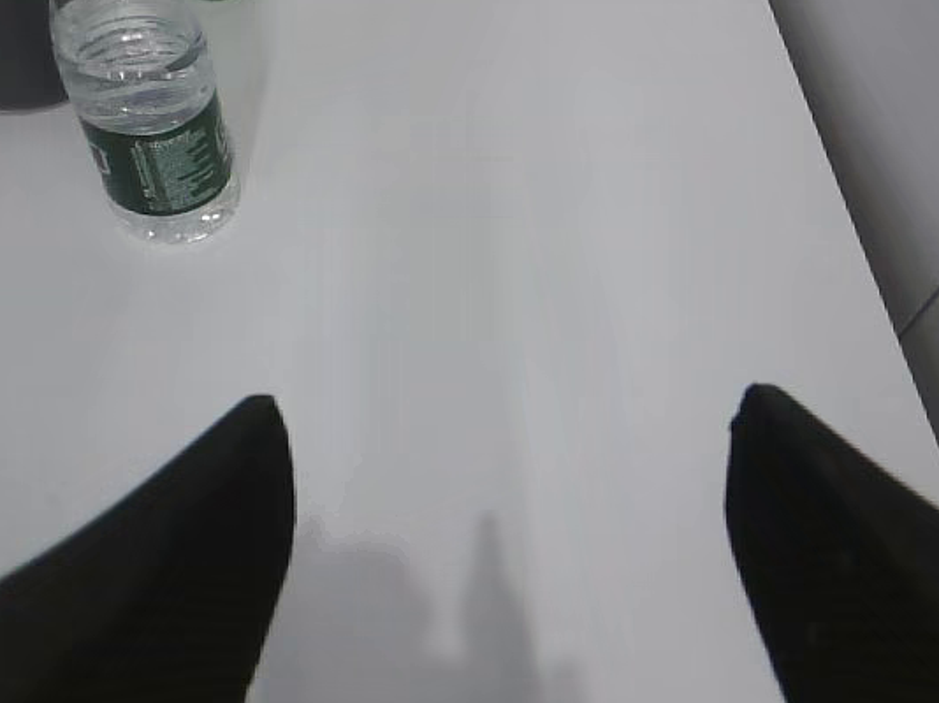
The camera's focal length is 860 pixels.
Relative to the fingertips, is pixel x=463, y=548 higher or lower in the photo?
Lower.
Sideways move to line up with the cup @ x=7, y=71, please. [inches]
Left 9.7 in.
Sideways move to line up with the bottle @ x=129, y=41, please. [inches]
Left 5.7 in.
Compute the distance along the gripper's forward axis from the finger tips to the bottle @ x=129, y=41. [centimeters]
24.8 cm.
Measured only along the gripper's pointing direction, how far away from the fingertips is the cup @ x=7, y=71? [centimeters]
34.1 cm.
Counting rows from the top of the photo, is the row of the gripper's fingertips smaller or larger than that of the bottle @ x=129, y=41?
Larger.
